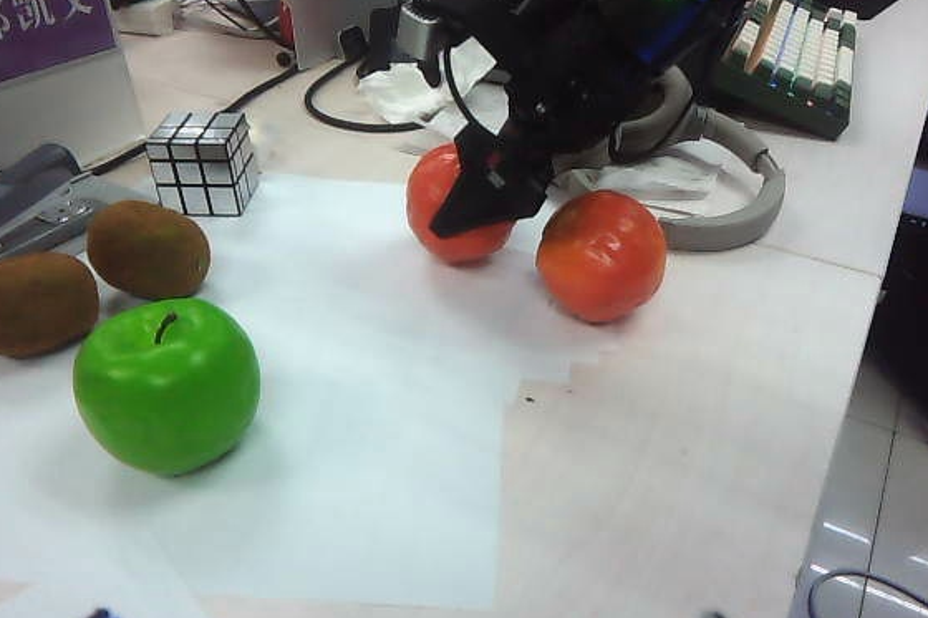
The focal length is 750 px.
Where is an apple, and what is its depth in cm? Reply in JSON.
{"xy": [164, 378], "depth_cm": 32.7}
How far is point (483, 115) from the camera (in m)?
0.716
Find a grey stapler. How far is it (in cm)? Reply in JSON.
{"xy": [29, 211], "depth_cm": 50.6}
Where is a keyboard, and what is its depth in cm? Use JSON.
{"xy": [784, 63], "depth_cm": 71.7}
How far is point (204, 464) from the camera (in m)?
0.360
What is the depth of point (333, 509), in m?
0.351
